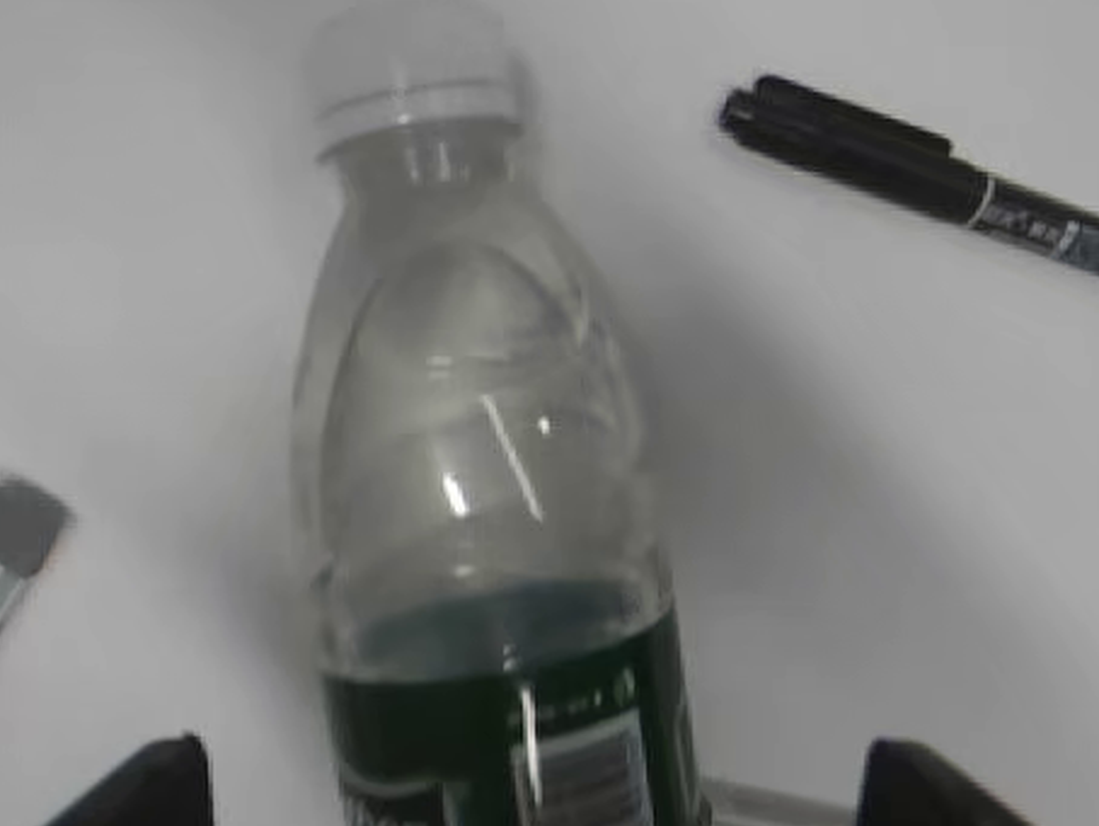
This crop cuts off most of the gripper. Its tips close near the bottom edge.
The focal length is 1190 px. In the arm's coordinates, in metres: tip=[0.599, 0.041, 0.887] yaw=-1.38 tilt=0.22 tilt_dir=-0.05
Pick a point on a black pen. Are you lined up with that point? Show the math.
Black pen: pixel (780, 119)
Where the gripper would land: (503, 657)
Error right in the picture ≈ 0.053 m
Error up in the picture ≈ 0.086 m
Picture right, in the arm's axes = (cos(yaw), sin(yaw)) = (cos(-1.38), sin(-1.38)) = (0.190, -0.982)
Picture up, in the arm's axes = (-sin(yaw), cos(yaw)) = (0.982, 0.190)
Move = error right × picture right + error up × picture up = 0.053 × (0.190, -0.982) + 0.086 × (0.982, 0.190) = (0.095, -0.036) m
Goal = tip + move = (0.599, 0.041) + (0.095, -0.036) = (0.694, 0.005) m
Length of the move = √(0.095² + (-0.036)²) = 0.102 m
Lined up (within 0.02 m)? 0.102 ≥ 0.02, so no
